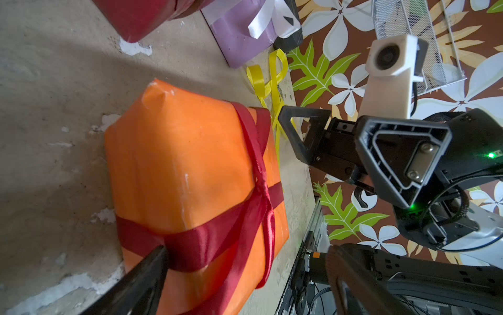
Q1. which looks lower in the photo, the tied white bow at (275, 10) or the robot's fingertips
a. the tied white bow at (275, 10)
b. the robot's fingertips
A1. b. the robot's fingertips

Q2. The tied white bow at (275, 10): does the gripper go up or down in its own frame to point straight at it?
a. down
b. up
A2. b. up

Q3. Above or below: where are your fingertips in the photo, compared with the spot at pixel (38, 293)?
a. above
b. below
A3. a. above

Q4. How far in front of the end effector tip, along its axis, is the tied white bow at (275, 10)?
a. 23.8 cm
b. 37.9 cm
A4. a. 23.8 cm

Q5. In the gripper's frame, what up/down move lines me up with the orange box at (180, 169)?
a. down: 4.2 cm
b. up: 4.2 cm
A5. b. up: 4.2 cm

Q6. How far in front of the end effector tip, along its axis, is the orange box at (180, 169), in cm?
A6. 1.5 cm.

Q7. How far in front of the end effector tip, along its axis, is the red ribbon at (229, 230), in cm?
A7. 1.5 cm.

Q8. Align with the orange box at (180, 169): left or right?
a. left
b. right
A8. a. left

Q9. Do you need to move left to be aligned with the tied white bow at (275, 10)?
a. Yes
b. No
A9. b. No

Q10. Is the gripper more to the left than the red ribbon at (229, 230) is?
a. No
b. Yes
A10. a. No

